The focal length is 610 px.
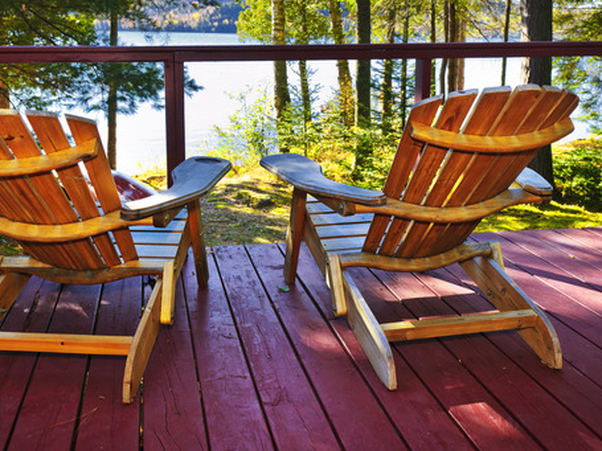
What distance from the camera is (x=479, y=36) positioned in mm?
18597

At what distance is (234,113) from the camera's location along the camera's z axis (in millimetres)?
11028

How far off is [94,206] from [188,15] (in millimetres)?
8647

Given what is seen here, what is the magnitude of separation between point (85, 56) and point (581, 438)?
2.41 meters

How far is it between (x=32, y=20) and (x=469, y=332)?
7.60m

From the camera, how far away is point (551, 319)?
243 cm

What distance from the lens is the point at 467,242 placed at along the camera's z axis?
238 cm

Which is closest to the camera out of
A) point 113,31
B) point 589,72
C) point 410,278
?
point 410,278

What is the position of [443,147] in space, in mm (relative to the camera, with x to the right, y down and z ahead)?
(423, -234, 1856)

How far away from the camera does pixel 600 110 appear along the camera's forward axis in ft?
41.4

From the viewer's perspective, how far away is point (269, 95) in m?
11.0

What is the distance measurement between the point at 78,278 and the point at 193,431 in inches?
28.1

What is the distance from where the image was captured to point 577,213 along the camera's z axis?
27.9 ft

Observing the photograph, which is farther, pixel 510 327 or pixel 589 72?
pixel 589 72

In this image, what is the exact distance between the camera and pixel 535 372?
2023mm

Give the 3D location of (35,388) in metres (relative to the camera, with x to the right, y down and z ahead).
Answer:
(-0.81, 0.50, 1.84)

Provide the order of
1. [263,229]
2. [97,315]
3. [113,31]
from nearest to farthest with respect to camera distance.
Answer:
1. [97,315]
2. [263,229]
3. [113,31]

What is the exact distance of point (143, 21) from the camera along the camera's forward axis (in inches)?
341

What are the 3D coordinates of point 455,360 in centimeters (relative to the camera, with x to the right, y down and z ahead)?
(51, 44, 209)

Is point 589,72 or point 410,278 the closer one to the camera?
point 410,278

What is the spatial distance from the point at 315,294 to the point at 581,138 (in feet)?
42.8

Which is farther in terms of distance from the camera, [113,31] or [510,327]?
[113,31]

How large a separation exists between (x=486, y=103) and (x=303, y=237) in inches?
41.0
